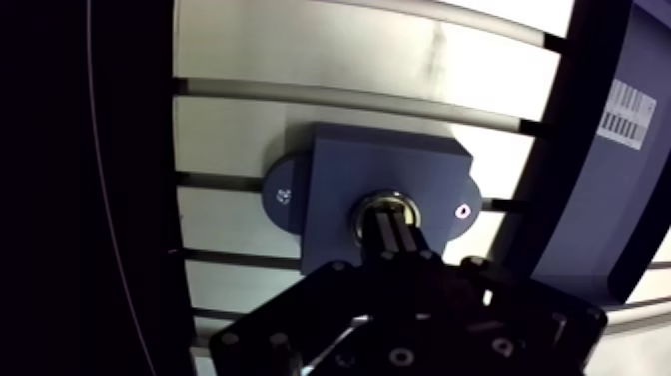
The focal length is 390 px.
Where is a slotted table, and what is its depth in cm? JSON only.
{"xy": [300, 50], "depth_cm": 16.6}
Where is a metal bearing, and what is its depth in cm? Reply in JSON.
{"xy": [367, 203], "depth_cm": 17.5}
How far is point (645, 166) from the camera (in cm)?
19.4
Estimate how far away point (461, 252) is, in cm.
22.4
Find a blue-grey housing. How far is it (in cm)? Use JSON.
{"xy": [335, 174], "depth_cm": 17.0}
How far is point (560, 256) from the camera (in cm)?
22.6
